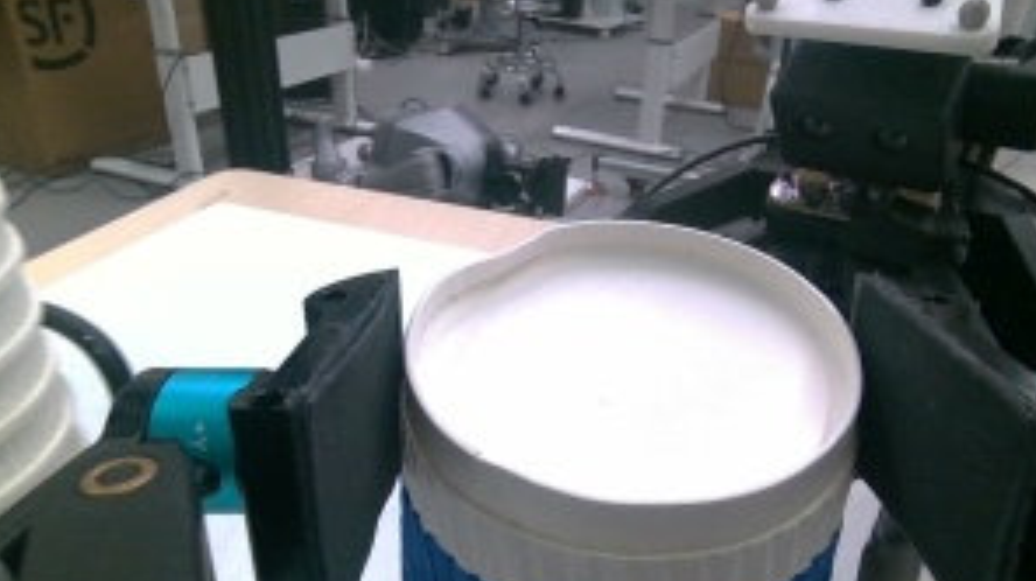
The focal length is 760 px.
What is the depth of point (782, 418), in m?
0.091
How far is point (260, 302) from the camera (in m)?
0.461
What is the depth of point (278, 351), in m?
0.418
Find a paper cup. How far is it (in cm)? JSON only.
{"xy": [635, 362], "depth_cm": 10.0}
